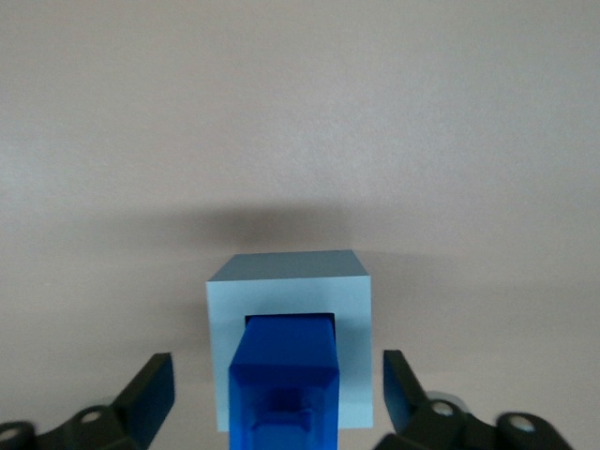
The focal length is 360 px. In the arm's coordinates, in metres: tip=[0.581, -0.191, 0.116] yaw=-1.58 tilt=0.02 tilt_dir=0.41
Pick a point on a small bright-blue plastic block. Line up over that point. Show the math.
Small bright-blue plastic block: at (284, 372)
Going straight down, the gripper lands at: (281, 347)
Error right in the picture: about 0.002 m
Error up in the picture: about -0.005 m
Picture right, in the arm's axes = (cos(yaw), sin(yaw)) = (cos(-1.58), sin(-1.58)) = (-0.009, -1.000)
Picture up, in the arm's axes = (-sin(yaw), cos(yaw)) = (1.000, -0.009)
Move = error right * picture right + error up * picture up = 0.002 * (-0.009, -1.000) + (-0.005) * (1.000, -0.009) = (-0.005, -0.002) m
New position = tip + move = (0.581, -0.191) + (-0.005, -0.002) = (0.576, -0.193) m
Length of the move = sqrt((-0.005)^2 + (-0.002)^2) = 0.005 m
Already lined up (within 0.02 m)? 0.005 < 0.02, so yes
